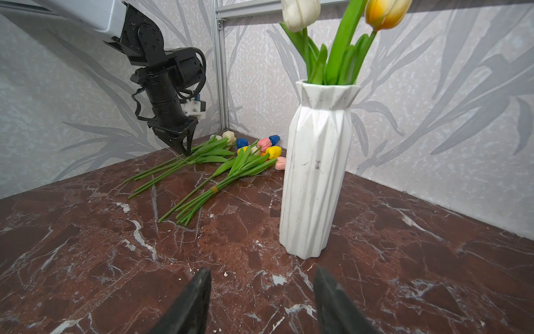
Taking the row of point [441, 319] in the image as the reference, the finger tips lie above it.
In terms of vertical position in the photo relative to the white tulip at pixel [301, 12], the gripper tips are further down.
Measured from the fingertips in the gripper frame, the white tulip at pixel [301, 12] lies 0.04 m right, 0.13 m up and 0.15 m forward.
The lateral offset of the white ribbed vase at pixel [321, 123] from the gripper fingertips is 0.07 m right.
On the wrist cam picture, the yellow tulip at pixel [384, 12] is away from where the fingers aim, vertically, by 0.13 m up.
